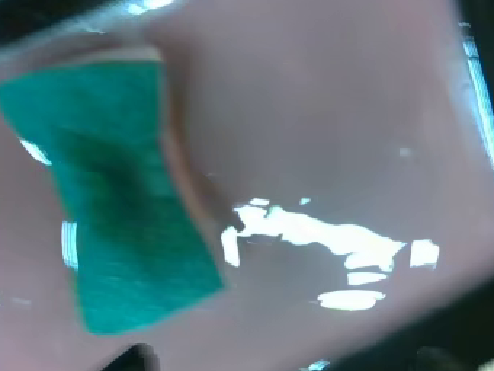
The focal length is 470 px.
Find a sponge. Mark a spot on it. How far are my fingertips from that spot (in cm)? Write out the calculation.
Where the fingertips would meet: pixel (279, 369), depth: about 9.5 cm
Sponge: pixel (82, 108), depth: about 14.2 cm
Ahead = object depth - fingertip depth = 14.2 - 9.5 = 4.7 cm
Right of the fingertips: about -6.0 cm
Down from the fingertips: about -6.2 cm
Distance = sqrt(ahead^2 + right^2 + down^2) = sqrt(4.7^2 + (-6.0)^2 + (-6.2)^2) = 9.8 cm
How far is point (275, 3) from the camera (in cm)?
17.4
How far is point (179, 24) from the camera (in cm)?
16.8
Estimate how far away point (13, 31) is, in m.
0.158
